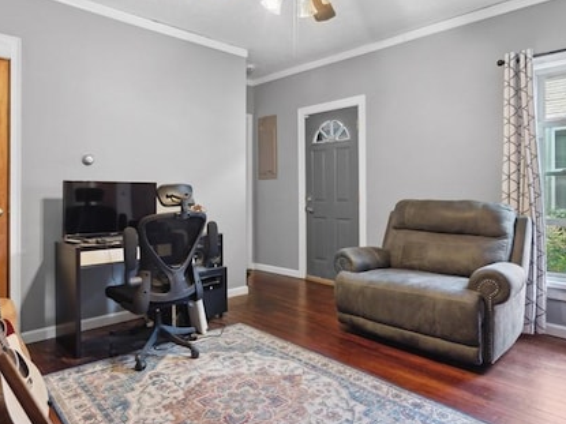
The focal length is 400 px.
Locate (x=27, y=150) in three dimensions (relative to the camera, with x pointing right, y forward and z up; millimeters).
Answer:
(-1934, 3051, 471)

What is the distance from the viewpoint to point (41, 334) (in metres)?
3.17

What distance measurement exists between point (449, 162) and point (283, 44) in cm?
215

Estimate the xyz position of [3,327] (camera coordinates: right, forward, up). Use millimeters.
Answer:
(-1337, 1980, -550)

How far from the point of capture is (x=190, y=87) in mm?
3991

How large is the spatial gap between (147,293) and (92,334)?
3.53 feet

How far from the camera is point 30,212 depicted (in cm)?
308

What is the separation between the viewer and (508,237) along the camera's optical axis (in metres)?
3.03

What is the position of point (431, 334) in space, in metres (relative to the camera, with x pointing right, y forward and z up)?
(0.97, 2.66, -0.79)

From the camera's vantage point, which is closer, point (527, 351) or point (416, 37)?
point (527, 351)

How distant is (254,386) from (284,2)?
9.68 ft

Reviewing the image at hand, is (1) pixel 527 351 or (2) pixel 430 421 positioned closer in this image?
(2) pixel 430 421

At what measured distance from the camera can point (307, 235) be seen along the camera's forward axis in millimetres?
5130

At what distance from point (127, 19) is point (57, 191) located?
1.62m

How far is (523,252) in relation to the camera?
2.95m

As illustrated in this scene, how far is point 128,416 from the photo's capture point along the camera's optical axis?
2.06 metres

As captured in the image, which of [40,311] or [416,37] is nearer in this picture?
[40,311]

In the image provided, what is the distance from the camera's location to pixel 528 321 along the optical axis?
3.16 metres

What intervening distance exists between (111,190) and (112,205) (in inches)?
4.8

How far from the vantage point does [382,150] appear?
4278 millimetres

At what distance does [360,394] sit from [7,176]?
284 centimetres

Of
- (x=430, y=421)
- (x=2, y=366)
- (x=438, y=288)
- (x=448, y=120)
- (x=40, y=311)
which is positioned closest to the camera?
(x=2, y=366)

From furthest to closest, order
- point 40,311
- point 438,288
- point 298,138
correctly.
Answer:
point 298,138
point 40,311
point 438,288
